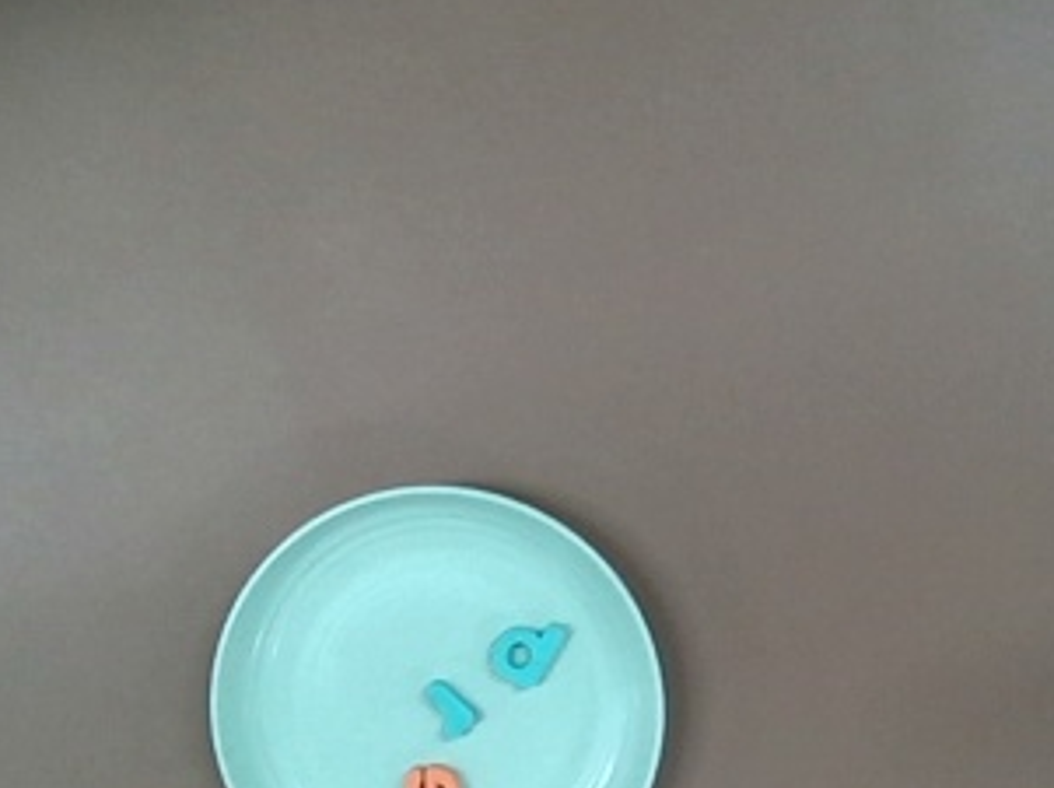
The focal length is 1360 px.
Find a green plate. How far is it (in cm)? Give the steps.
Location: (330, 663)
Edge pixels: (208, 709), (667, 709)
Span in the image = 667 − 208 = 459 px
True span ≈ 20.1 cm
Depth = focal length × true span / span in the image = 1360 × 20.1 / 459 = 59.6 cm
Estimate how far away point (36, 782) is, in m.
0.629
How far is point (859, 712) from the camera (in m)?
0.604
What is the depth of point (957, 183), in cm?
57.8
